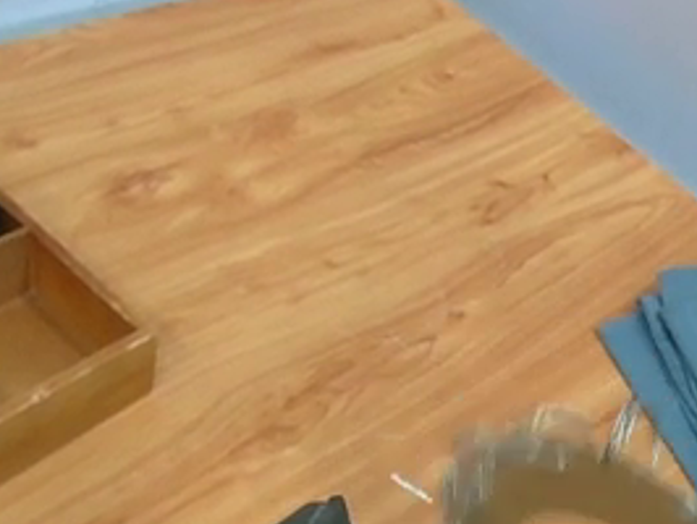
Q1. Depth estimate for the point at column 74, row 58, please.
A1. 0.738 m.

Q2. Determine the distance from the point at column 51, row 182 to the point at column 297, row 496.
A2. 0.253 m.

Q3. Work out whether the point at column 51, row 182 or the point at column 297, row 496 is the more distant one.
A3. The point at column 51, row 182.

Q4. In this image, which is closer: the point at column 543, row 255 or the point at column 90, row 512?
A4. The point at column 90, row 512.

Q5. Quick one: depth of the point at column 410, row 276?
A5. 0.653 m.

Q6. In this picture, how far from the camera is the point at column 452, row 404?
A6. 0.584 m.

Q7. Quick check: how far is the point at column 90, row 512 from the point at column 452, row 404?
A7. 0.204 m.

